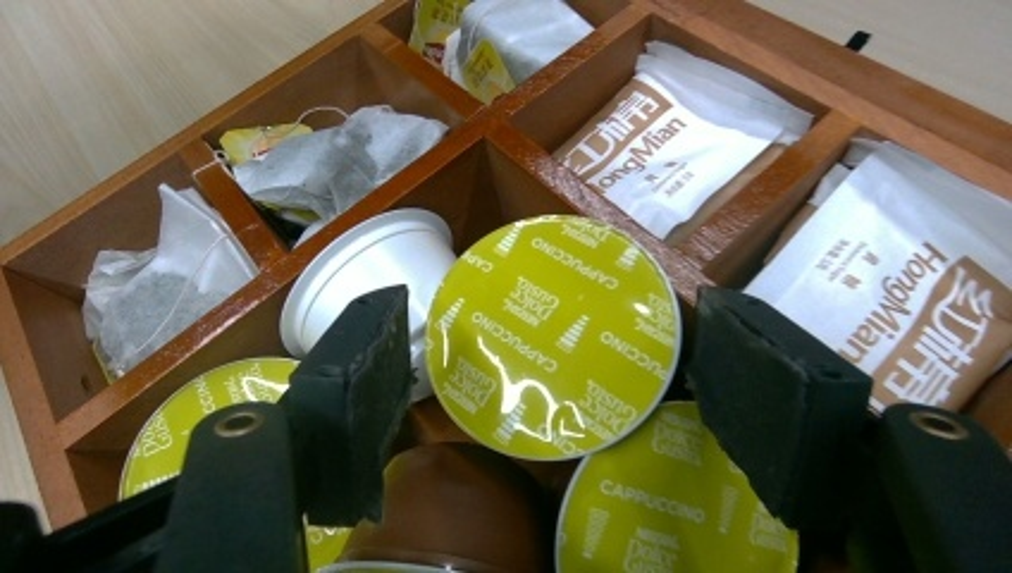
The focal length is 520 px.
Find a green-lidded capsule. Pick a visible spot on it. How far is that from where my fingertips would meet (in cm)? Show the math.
Where the fingertips would meet: pixel (546, 316), depth ≈ 11.2 cm
Green-lidded capsule: pixel (552, 335), depth ≈ 10.5 cm
Ahead = object depth − fingertip depth = 10.5 − 11.2 = -0.7 cm
Right of the fingertips ≈ 0.1 cm
Down from the fingertips ≈ 0.3 cm
Straight-line distance = √(ahead² + right² + down²) = √((-0.7)² + 0.1² + 0.3²) = 0.8 cm
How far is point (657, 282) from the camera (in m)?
0.10
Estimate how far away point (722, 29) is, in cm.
14.0
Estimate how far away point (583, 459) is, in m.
0.10
